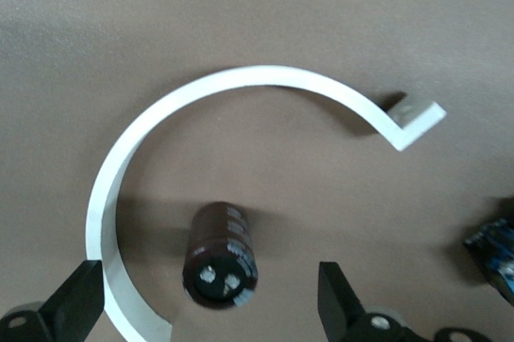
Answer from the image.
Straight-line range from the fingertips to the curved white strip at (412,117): 0.114 m.
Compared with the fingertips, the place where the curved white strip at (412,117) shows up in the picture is higher.
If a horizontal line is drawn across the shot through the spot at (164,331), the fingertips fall above it.
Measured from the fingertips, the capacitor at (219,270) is 0.024 m away.
